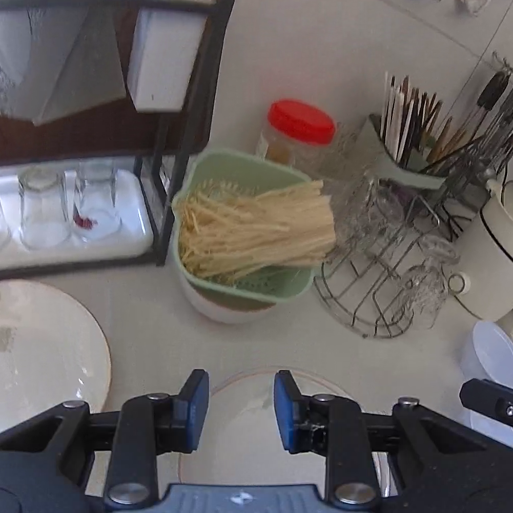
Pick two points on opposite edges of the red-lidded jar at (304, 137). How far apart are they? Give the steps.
True span ≈ 8.4 cm
Endpoints: (265, 124), (328, 145)
Span in the image = √((328 - 265)² + (145 - 124)²) = 66 px
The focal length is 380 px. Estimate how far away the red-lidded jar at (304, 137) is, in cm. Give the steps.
Depth = focal length · true span / span in the image = 380 · 8.4 / 66 = 48.4 cm
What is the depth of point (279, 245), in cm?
34.9
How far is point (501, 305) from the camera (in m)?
0.55
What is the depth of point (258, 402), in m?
0.36
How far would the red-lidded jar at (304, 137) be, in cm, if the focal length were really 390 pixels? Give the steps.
Depth = focal length · true span / span in the image = 390 · 8.4 / 66 = 49.6 cm
